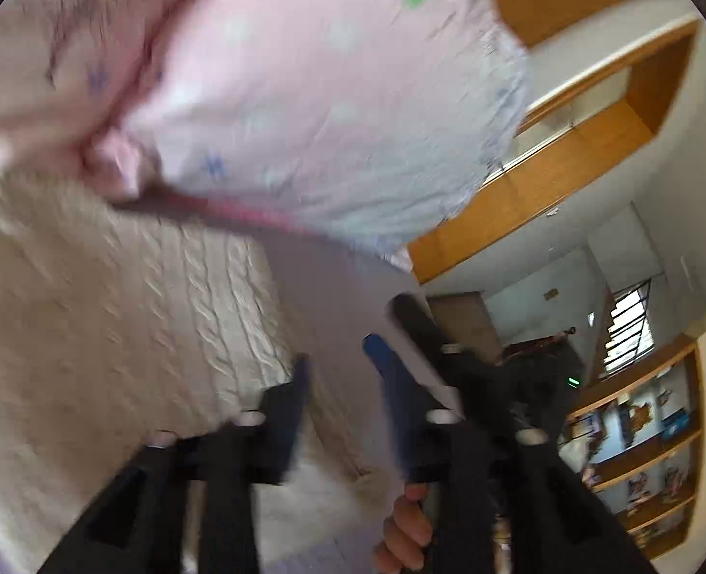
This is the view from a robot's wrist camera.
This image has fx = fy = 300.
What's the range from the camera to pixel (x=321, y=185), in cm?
25.6 cm

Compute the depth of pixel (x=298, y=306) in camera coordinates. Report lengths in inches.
11.4 in

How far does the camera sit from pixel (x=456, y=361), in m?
0.138 m

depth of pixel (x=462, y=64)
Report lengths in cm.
19.1 cm

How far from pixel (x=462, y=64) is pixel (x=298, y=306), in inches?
10.8 in

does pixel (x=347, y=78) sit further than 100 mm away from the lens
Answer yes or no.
yes

